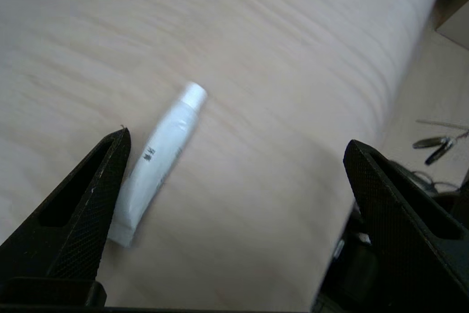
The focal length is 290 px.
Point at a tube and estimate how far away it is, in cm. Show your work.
Pixel: (160, 159)
Edge pixels: (111, 240), (198, 85)
Span in the image = √((198 − 111)² + (240 − 85)²) = 178 px
True span ≈ 7.7 cm
Depth = focal length × true span ÷ span in the image = 290 × 7.7 ÷ 178 = 12.5 cm
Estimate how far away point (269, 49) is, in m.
0.155
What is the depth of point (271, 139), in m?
0.139
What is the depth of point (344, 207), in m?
0.143
